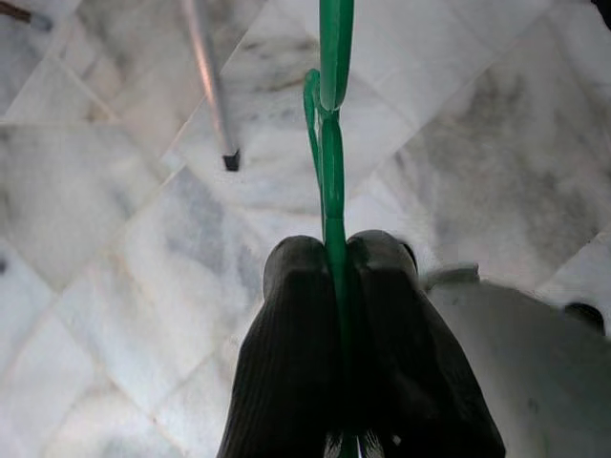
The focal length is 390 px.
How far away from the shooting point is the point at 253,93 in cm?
67.7

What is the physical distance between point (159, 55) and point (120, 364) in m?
0.563

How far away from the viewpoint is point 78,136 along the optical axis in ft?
2.342

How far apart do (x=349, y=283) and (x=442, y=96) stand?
2.126ft

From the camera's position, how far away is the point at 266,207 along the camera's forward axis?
667 millimetres

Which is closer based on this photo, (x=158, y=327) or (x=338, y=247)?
(x=338, y=247)

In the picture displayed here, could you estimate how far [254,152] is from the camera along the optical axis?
672 mm

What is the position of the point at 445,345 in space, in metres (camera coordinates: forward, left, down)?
(0.062, -0.022, 0.019)

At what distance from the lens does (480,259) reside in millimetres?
624

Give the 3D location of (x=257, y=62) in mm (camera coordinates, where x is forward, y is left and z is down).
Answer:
(679, 90, -294)

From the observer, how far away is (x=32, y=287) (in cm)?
71.9

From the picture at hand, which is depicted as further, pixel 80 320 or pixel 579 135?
pixel 80 320

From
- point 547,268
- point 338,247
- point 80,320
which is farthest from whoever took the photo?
point 80,320

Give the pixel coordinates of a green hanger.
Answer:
(334,57)

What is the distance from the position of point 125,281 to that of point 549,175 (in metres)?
0.743

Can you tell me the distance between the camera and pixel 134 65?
0.705 metres

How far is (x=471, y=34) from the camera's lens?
25.35 inches

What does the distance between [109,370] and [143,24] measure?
635 millimetres
